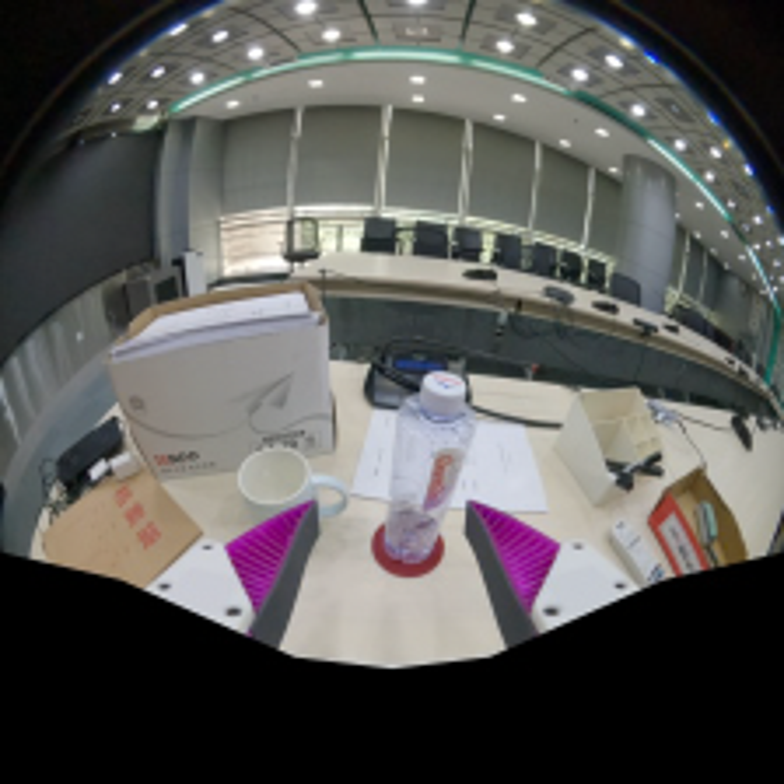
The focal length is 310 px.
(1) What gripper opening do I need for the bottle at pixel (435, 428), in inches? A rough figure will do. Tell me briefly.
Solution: The width of the bottle at pixel (435, 428) is 2 inches.
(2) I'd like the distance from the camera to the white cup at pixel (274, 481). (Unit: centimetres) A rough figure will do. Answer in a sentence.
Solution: The white cup at pixel (274, 481) lies at roughly 35 centimetres from the camera.
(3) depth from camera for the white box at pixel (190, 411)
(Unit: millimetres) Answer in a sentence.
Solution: The depth of the white box at pixel (190, 411) is 331 millimetres.
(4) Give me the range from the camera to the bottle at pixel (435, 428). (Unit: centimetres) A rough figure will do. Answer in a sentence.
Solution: From where the picture was taken, the bottle at pixel (435, 428) is about 21 centimetres away.
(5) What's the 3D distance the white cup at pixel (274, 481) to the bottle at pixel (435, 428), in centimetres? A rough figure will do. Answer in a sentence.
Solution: As the crow flies, the white cup at pixel (274, 481) to the bottle at pixel (435, 428) is 24 centimetres.
